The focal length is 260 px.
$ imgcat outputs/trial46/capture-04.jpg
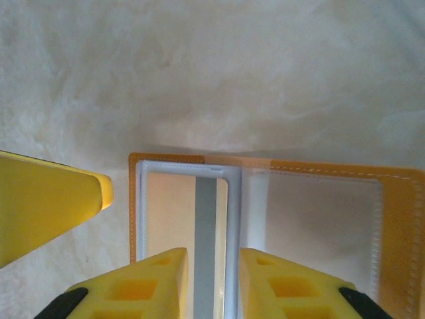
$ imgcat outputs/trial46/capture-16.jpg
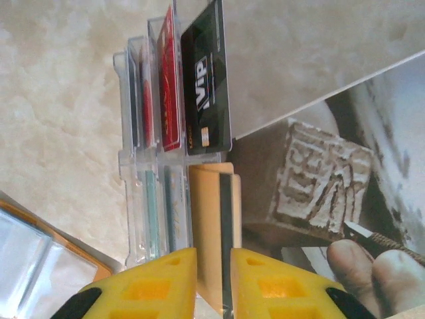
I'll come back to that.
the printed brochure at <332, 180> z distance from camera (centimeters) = 20
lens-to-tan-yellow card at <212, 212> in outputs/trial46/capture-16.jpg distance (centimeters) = 15
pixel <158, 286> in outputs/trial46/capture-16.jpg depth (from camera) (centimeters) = 7
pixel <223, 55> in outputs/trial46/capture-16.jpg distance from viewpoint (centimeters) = 14
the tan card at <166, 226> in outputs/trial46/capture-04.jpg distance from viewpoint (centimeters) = 16
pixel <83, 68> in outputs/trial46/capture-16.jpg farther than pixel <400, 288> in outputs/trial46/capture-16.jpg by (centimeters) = 7
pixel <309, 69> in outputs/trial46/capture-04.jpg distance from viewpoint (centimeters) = 11
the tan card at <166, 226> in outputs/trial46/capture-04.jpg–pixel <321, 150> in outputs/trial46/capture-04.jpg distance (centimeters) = 10
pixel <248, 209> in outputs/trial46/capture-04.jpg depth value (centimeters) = 13
